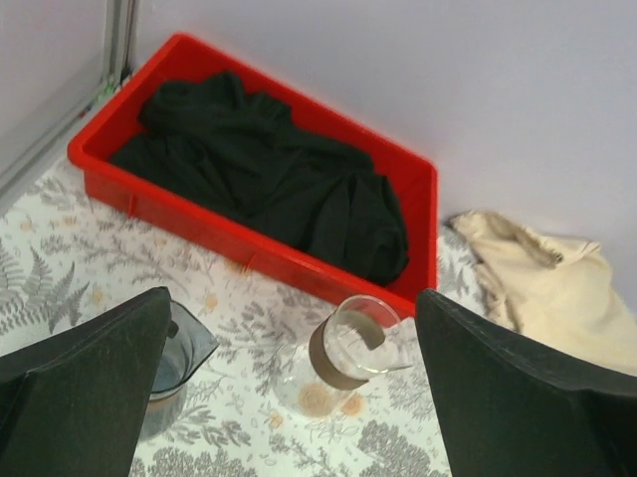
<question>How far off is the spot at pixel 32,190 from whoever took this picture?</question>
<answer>That's 18 in.</answer>
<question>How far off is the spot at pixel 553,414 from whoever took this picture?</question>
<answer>That's 3 in.</answer>
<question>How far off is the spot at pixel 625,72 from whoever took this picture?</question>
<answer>That's 21 in.</answer>
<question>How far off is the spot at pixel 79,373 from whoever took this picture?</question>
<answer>That's 3 in.</answer>
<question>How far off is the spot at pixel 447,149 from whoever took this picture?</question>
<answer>That's 26 in.</answer>
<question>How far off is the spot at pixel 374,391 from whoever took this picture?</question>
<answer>That's 20 in.</answer>
